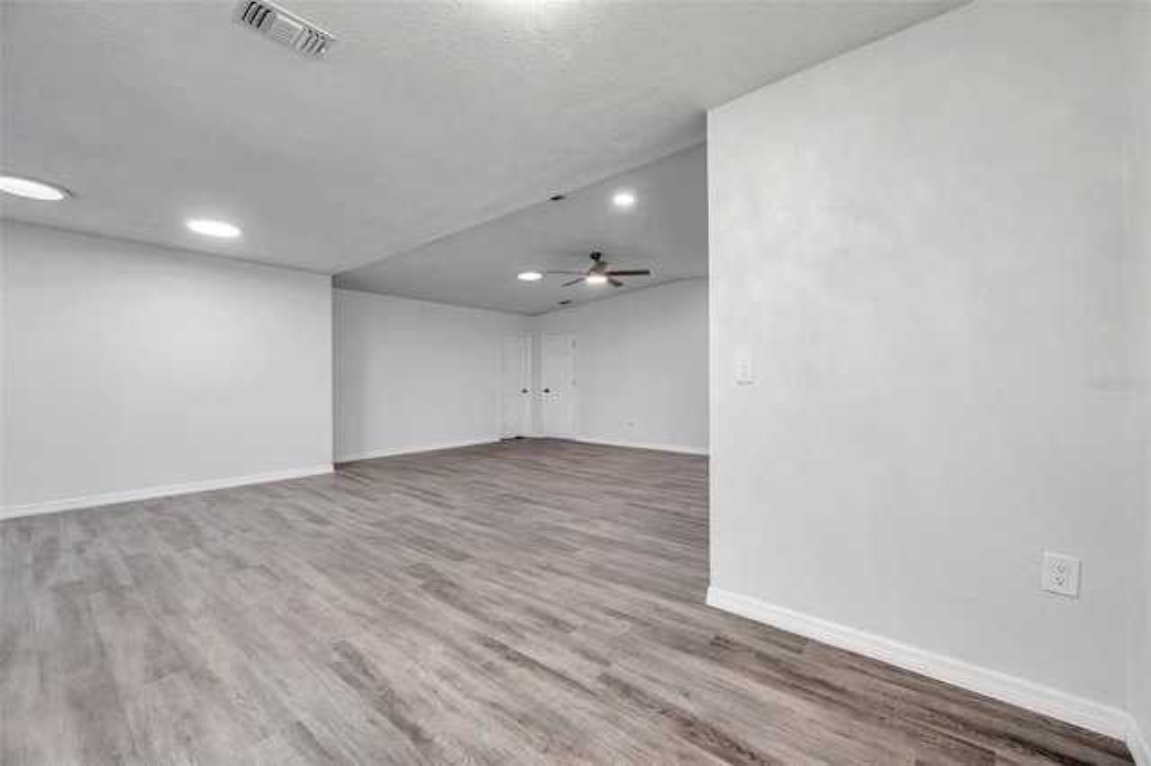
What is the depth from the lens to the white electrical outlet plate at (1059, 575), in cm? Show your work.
Edges: (1062, 554), (1062, 595)
Real size across the view ≈ 13.4 cm
Size in the image = 595 − 554 = 41 px
Focal length ≈ 430 px
Depth = focal length × real size / size in the image = 430 × 13.4 / 41 = 140.5 cm
